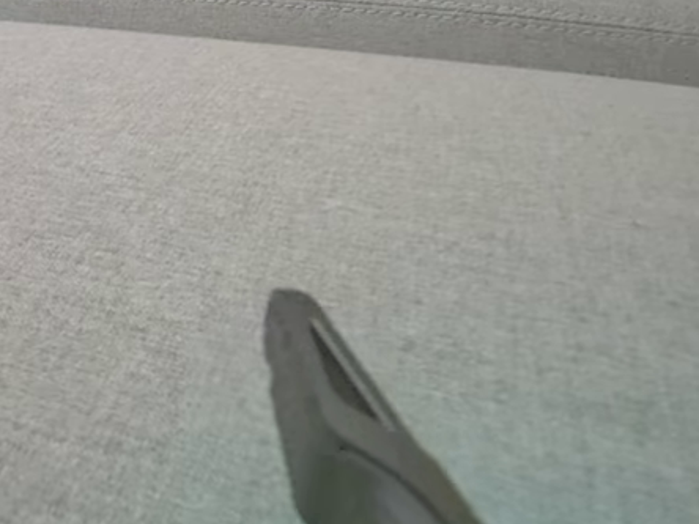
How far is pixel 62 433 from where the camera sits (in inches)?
4.94

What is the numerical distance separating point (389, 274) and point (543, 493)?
0.055m

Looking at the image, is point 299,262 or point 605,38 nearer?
point 299,262

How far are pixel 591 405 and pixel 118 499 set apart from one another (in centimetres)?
8.2

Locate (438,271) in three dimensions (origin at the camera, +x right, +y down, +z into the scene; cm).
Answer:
(1.7, 0.2, 17.6)

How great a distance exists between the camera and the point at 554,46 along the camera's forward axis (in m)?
0.454

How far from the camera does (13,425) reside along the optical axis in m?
0.125

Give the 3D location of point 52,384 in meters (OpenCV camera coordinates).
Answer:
(-0.052, 0.023, 0.133)

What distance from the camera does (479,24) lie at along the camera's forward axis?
0.455m

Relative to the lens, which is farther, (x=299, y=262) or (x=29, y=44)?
(x=29, y=44)

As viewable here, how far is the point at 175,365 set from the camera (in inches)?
5.58

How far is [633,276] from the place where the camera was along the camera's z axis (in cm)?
18.4

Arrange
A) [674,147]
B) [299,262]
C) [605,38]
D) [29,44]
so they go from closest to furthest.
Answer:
[299,262] < [674,147] < [29,44] < [605,38]

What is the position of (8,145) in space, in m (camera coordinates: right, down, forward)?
(-0.092, -0.033, 0.200)

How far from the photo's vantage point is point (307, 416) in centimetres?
8.8

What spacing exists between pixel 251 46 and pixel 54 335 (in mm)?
179

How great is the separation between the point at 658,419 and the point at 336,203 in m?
0.079

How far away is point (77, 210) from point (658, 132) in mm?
167

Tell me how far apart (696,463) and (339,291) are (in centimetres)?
6.4

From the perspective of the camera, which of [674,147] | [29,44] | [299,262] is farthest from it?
[29,44]

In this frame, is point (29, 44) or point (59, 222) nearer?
point (59, 222)

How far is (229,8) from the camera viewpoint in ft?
1.506

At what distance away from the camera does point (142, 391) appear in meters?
0.136
